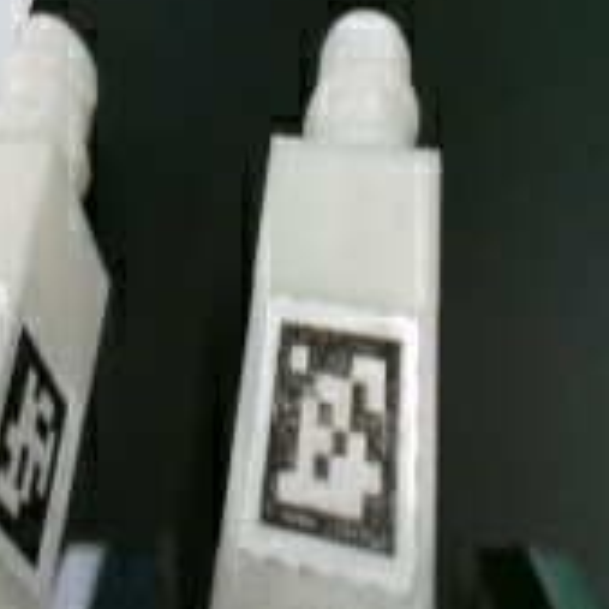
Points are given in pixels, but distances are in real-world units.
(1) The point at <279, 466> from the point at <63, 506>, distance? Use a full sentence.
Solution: The actual distance between the point at <279, 466> and the point at <63, 506> is close to 5.8 cm.
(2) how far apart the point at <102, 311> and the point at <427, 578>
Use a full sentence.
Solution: The Euclidean distance from the point at <102, 311> to the point at <427, 578> measures 8.5 cm.
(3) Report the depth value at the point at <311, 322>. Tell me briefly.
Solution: The depth of the point at <311, 322> is 8.7 cm.
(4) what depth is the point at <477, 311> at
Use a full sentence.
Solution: Along the camera's viewing axis, the point at <477, 311> is 12.6 cm out.
